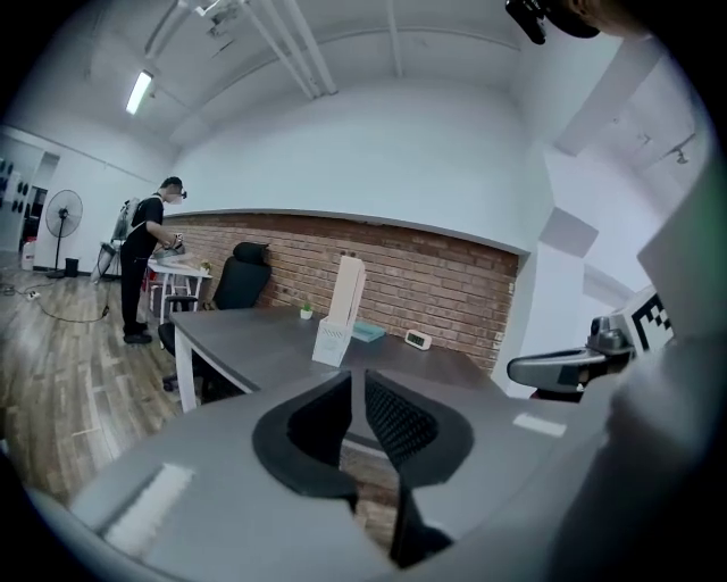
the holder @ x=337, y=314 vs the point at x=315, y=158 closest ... holder @ x=337, y=314
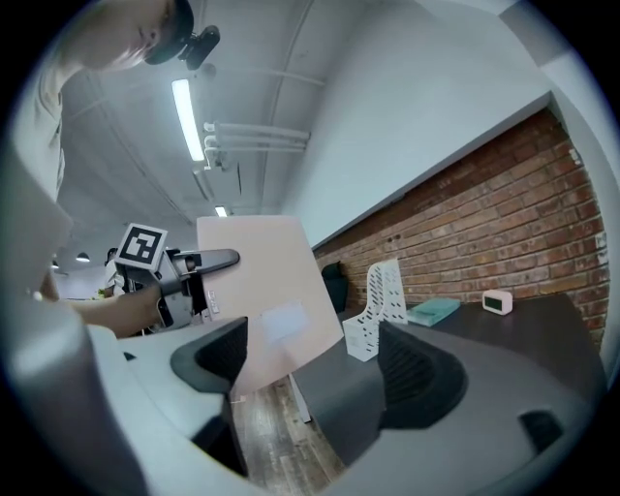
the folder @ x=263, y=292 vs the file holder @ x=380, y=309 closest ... folder
